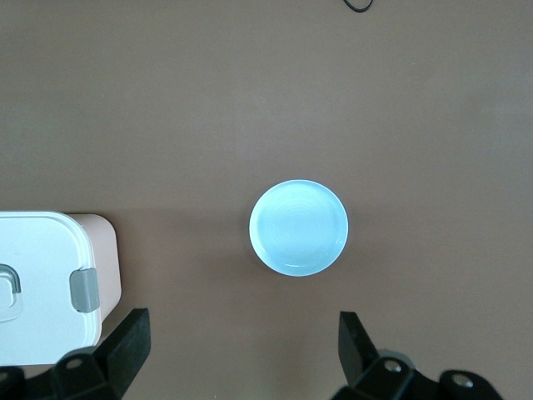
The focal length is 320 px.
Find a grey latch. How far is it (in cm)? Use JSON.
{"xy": [83, 289], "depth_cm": 47.3}
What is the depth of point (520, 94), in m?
0.58
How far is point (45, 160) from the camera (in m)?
0.61
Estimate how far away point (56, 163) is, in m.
0.61
